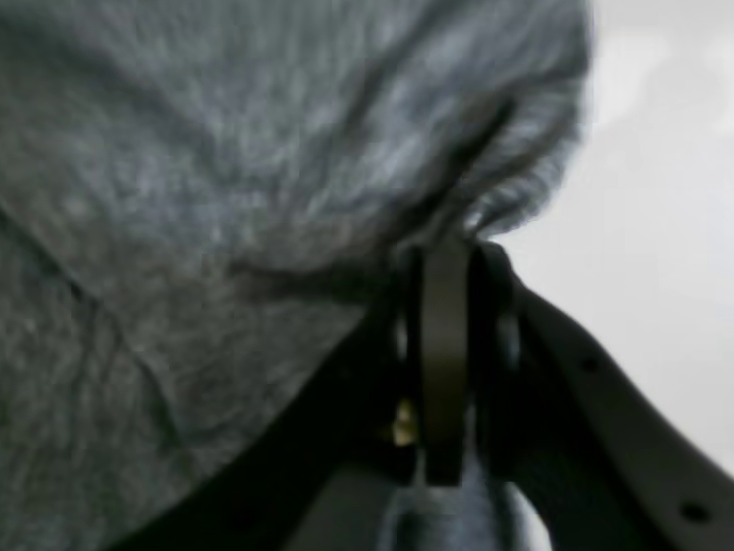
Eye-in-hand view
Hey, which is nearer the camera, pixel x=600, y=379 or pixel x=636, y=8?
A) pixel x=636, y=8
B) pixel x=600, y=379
B
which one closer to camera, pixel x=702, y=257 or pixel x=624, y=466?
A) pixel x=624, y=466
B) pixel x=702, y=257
A
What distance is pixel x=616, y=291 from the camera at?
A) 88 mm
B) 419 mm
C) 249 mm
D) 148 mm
D
